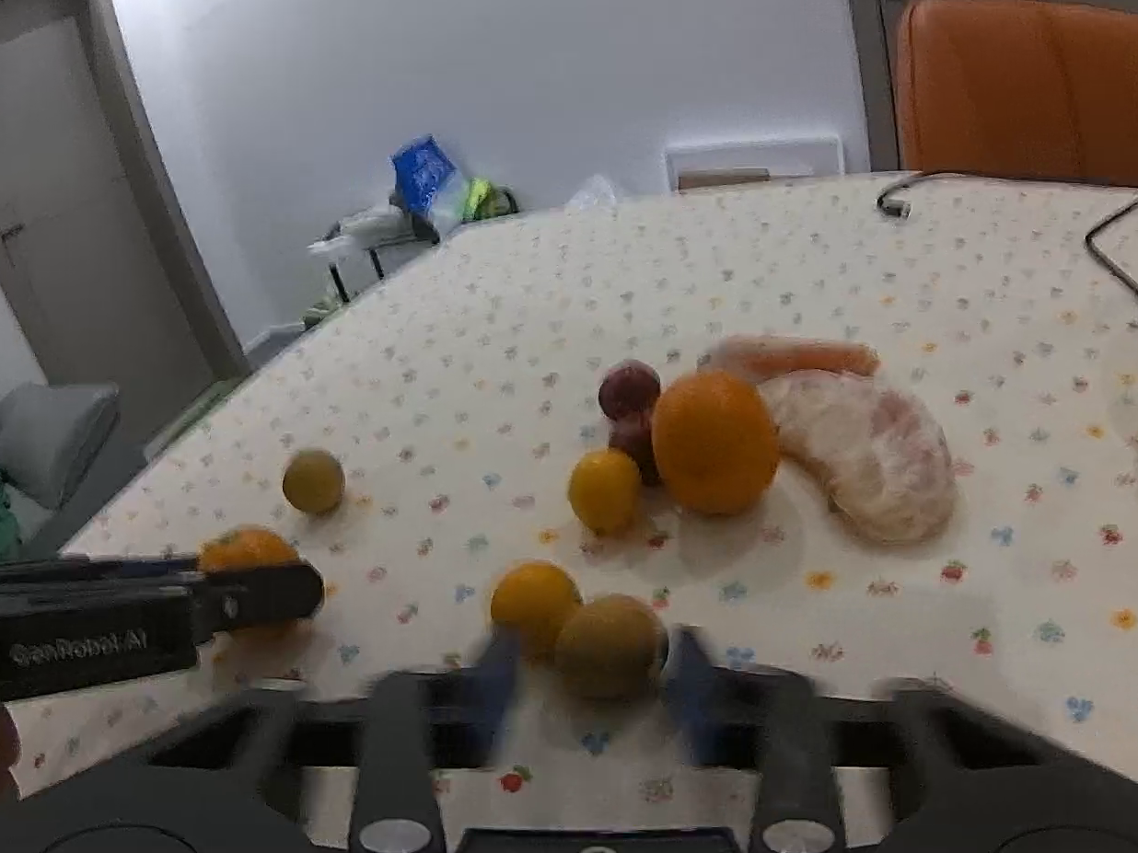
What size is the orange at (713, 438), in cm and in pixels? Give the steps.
Physical size ≈ 4.5 cm
Edge pixels: (693, 374), (737, 513)
Size in pixels = √((737 − 693)² + (513 − 374)²) = 146 px
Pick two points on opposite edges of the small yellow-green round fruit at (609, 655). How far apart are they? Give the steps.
Physical size ≈ 2.6 cm
Edge pixels: (609, 595), (609, 698)
Size in pixels = 698 − 595 = 103 px
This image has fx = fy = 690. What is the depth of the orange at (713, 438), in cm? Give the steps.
Distance from the camera = focal length × physical size / size in pixels = 690 × 4.5 / 146 = 21.3 cm
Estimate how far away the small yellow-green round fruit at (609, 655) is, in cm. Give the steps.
Distance from the camera = focal length × physical size / size in pixels = 690 × 2.6 / 103 = 17.4 cm
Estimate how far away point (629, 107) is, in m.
1.630
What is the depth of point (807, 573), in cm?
19.0
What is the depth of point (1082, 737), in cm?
12.5
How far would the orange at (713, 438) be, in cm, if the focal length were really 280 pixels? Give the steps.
Distance from the camera = focal length × physical size / size in pixels = 280 × 4.5 / 146 = 8.6 cm
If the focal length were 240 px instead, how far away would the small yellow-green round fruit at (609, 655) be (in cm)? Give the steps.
Distance from the camera = focal length × physical size / size in pixels = 240 × 2.6 / 103 = 6.1 cm
